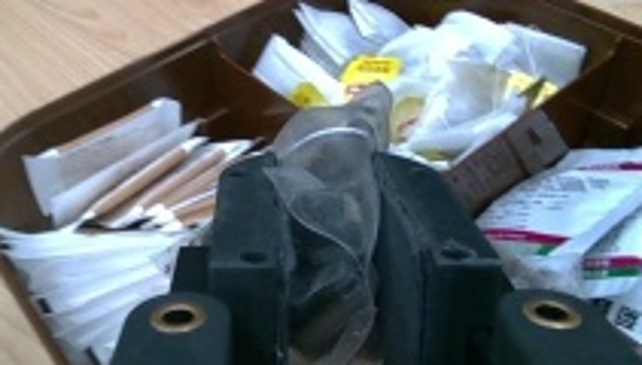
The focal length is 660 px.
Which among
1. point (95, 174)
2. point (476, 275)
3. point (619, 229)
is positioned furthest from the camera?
point (95, 174)

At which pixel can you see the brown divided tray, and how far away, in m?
(126, 107), 0.277 m

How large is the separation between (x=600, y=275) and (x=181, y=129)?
0.532 feet

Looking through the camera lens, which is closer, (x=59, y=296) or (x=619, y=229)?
(x=59, y=296)

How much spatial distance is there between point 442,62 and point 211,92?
105mm

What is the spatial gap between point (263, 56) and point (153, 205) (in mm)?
95

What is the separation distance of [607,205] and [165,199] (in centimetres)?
15.8

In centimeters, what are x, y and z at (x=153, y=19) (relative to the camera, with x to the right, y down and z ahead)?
(-10.8, -10.5, 41.5)

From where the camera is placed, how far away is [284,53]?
298 mm

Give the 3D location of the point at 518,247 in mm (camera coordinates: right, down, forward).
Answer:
(60, 20, 208)

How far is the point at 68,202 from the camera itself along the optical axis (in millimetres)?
253

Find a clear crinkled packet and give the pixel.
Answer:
(324, 196)

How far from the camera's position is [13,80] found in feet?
1.230

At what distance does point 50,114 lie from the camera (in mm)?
256

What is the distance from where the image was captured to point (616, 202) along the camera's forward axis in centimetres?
23.1

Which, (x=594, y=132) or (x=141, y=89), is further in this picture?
(x=594, y=132)

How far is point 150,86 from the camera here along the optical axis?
0.282m

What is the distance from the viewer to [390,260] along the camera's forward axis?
9.2 centimetres

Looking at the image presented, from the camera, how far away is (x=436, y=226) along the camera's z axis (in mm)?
86
